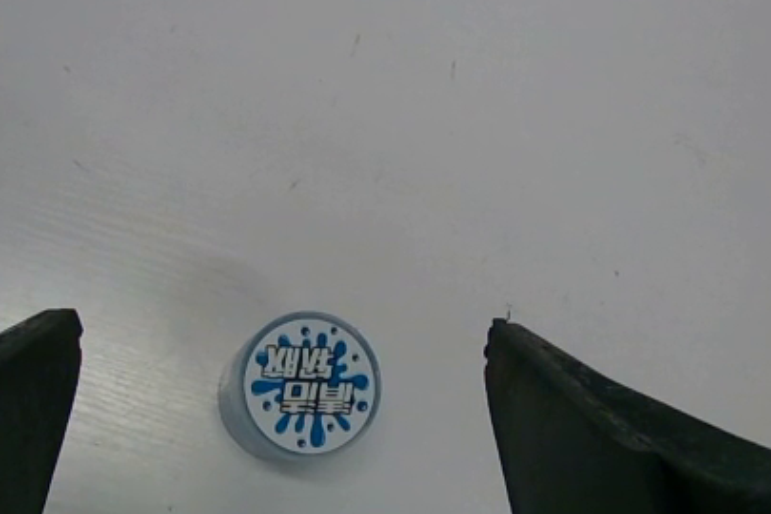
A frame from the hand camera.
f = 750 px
Prompt: What is the depth gap between the gripper fingertips and the matching tub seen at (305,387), along the approach direction only? A rough figure will do. Don't use digits.
Response: Eight centimetres

